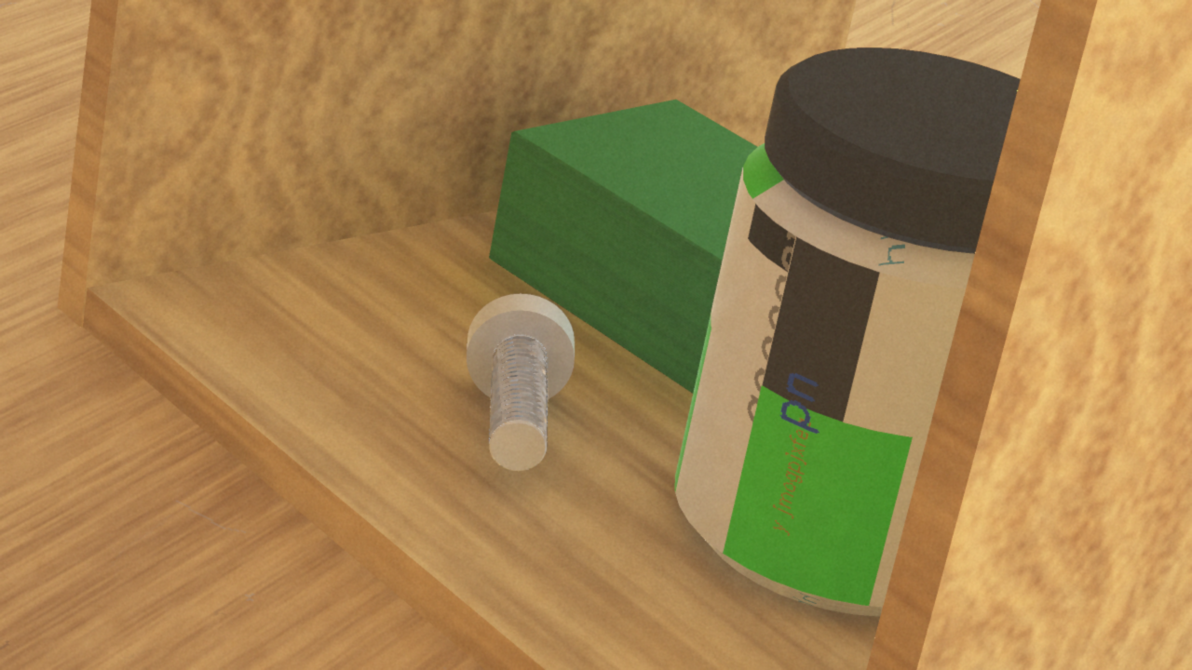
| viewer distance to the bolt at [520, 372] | 631 millimetres |
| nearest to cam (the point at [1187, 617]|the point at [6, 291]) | The point at [1187, 617] |
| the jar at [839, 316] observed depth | 570 millimetres |
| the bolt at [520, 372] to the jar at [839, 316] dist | 86 millimetres |
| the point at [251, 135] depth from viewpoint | 677 millimetres |
